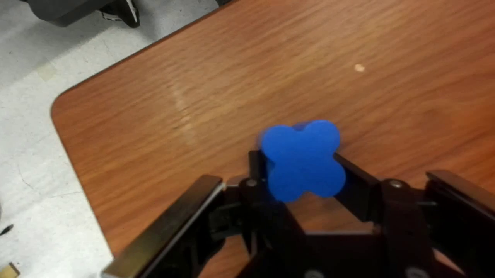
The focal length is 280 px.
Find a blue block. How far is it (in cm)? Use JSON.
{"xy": [298, 147], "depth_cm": 13.7}
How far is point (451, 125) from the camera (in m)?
0.173
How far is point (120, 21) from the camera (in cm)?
92.9
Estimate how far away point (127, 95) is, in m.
0.185
